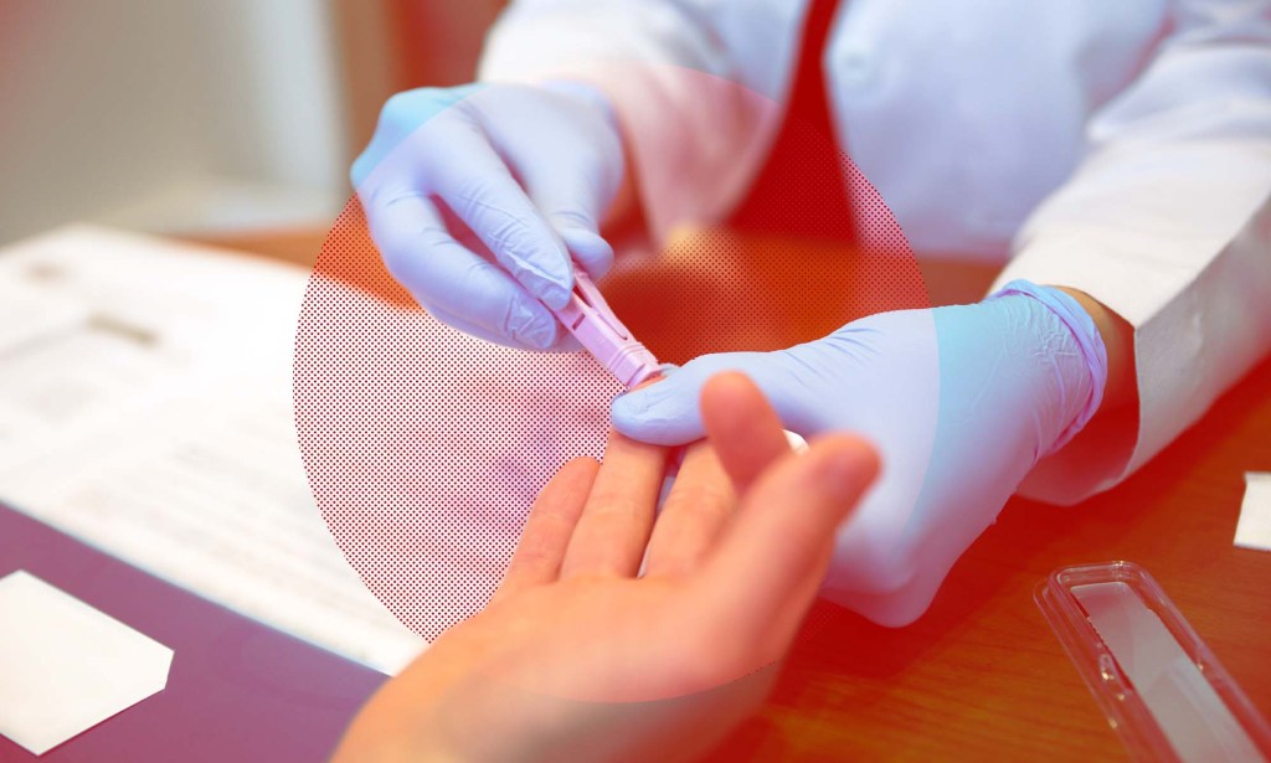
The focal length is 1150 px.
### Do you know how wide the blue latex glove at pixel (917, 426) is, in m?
0.101 m.

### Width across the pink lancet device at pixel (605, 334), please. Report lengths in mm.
15 mm.

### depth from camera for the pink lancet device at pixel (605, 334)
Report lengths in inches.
15.9 in.

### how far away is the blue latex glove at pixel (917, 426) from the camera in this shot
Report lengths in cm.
38.6 cm.

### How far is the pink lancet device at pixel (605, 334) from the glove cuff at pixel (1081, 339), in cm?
19.1 cm.

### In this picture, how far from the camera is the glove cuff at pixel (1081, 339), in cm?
45.1 cm.

